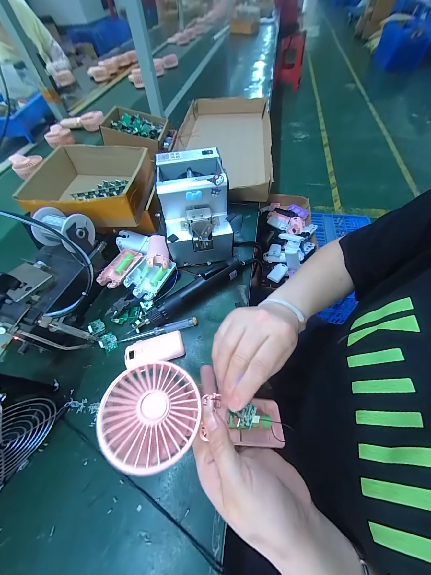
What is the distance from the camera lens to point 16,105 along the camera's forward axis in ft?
2.543

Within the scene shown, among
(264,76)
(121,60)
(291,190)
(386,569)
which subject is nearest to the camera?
(386,569)

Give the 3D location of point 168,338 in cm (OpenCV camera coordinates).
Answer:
(-7.9, 8.6, 35.9)

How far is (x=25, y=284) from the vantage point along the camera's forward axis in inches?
12.70

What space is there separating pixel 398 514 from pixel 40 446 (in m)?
0.402

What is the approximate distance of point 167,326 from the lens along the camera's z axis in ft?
1.200

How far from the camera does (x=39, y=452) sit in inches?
11.38

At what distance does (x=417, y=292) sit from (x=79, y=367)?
453 mm

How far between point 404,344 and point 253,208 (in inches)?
17.05

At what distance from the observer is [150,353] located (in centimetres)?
33.7

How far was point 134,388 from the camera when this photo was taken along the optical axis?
0.196m

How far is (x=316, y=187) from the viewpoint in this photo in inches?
67.77

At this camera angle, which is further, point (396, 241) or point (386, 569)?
point (396, 241)

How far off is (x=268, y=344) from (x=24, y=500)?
0.365 m

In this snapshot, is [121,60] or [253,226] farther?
[121,60]

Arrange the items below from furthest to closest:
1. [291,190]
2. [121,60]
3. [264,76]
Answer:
[291,190]
[121,60]
[264,76]

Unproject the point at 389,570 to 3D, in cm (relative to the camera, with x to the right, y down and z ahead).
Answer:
(12.4, 20.1, 15.0)

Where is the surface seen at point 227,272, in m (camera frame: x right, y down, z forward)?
(0.022, -0.028, 0.395)

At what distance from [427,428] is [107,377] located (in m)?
0.379

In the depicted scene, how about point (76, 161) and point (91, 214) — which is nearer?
point (91, 214)

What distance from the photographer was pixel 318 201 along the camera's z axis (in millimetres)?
1719

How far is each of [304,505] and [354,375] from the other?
12.2cm

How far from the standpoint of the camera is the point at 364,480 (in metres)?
0.175
